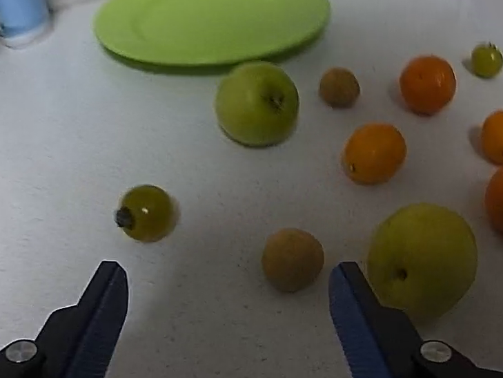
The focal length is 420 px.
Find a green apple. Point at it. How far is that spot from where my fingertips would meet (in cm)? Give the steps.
Where the fingertips would meet: at (226, 271), depth ≈ 13.1 cm
Green apple: at (257, 95), depth ≈ 23.6 cm
Ahead = object depth - fingertip depth = 23.6 - 13.1 = 10.5 cm
Right of the fingertips ≈ 1.7 cm
Down from the fingertips ≈ -7.1 cm
Distance = √(ahead² + right² + down²) = √(10.5² + 1.7² + (-7.1)²) = 12.8 cm
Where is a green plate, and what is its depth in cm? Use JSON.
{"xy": [199, 14], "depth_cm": 40.1}
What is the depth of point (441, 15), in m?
0.402
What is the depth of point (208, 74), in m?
0.328
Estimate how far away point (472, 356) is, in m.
0.155
